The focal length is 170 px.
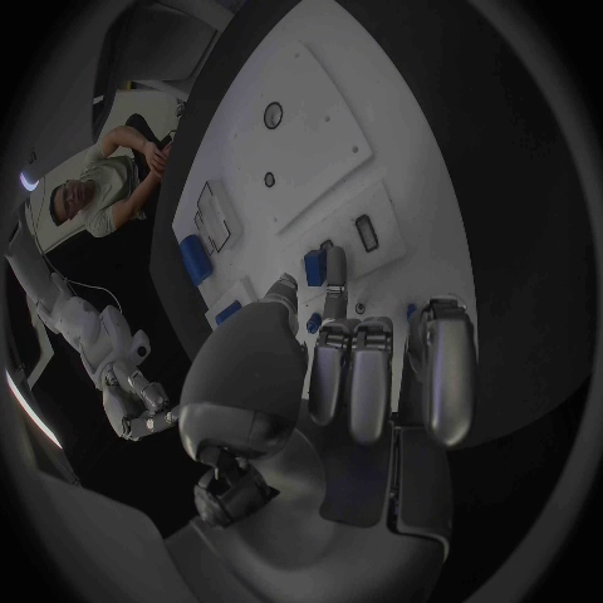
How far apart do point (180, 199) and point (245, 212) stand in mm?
176

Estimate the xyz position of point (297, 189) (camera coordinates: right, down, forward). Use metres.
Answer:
(-0.006, -0.081, 0.139)

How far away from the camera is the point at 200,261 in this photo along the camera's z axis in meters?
0.230

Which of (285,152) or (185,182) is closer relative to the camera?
(285,152)

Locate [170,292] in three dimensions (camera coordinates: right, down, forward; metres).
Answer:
(-0.393, -0.024, 0.411)

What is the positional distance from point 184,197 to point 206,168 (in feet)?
0.273

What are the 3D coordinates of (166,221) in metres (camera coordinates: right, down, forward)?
(-0.312, -0.147, 0.297)

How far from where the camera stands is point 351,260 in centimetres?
14.2

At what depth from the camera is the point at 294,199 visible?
0.472 ft

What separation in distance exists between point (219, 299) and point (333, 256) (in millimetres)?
203

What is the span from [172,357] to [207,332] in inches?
27.33

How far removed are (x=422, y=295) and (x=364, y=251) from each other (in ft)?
0.201

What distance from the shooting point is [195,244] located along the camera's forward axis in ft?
0.742

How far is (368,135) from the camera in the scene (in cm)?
10.3

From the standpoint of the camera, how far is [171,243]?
1.022 ft

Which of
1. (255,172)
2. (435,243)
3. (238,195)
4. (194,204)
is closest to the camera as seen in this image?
(435,243)

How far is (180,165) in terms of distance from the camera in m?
0.217

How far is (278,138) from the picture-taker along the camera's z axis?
0.419 ft

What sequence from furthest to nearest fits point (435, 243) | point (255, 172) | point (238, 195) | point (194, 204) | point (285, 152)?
point (194, 204), point (238, 195), point (255, 172), point (285, 152), point (435, 243)

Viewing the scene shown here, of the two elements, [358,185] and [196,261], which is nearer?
[358,185]

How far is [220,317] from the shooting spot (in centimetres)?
20.3

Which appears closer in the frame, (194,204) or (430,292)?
(430,292)

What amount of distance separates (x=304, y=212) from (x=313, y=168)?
35mm
